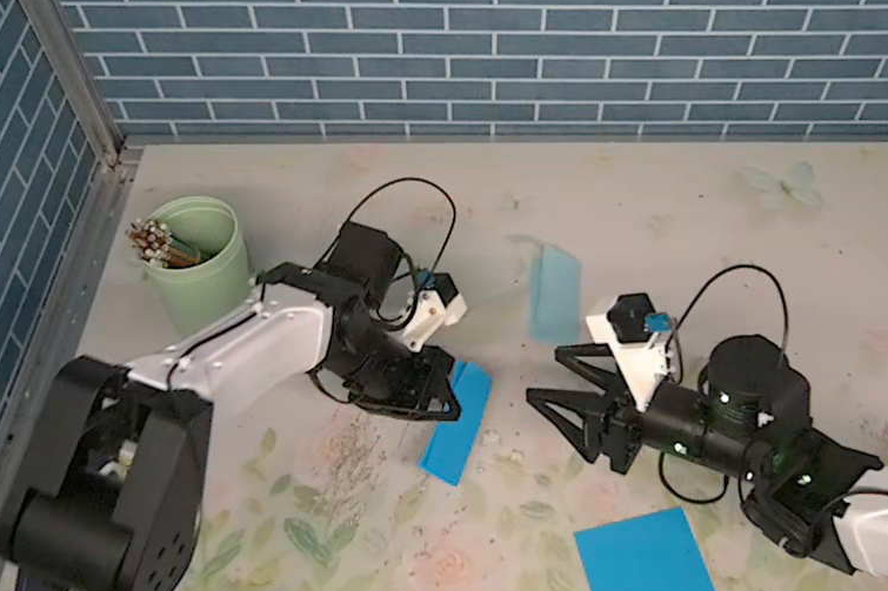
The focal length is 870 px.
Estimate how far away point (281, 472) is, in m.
0.923
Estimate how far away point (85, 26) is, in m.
1.118
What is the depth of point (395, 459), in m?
0.932
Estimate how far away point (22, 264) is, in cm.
105.1
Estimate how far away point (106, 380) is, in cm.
49.6
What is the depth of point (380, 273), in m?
0.790
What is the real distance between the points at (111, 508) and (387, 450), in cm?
48.1
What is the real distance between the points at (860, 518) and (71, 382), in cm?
51.1
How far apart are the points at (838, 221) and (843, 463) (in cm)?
58.0
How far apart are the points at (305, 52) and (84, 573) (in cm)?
79.5
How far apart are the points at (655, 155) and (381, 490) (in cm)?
60.9
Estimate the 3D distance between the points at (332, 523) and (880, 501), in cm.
53.3
